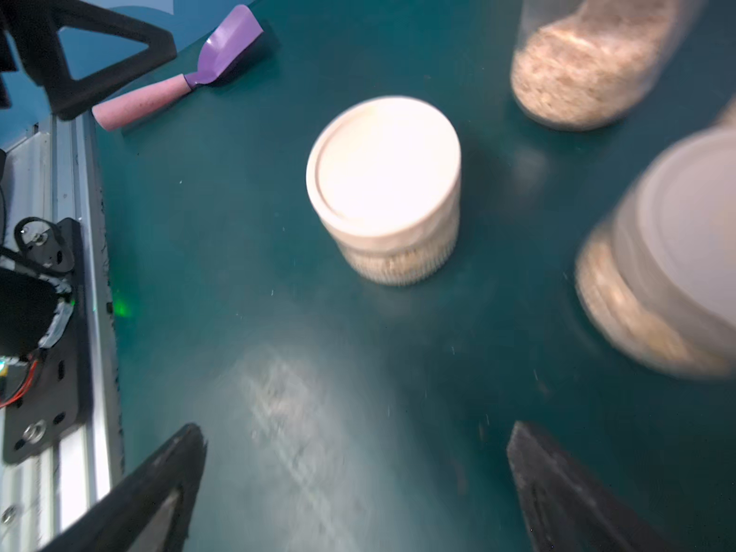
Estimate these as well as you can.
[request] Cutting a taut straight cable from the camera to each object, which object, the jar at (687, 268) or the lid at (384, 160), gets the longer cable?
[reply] the lid
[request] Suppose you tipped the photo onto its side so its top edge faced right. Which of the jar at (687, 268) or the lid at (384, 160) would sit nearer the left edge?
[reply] the jar
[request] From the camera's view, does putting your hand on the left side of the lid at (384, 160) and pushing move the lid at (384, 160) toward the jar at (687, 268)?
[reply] yes
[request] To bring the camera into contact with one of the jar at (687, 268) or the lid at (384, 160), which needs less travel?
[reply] the jar
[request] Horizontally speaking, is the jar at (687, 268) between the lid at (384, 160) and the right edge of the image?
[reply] yes
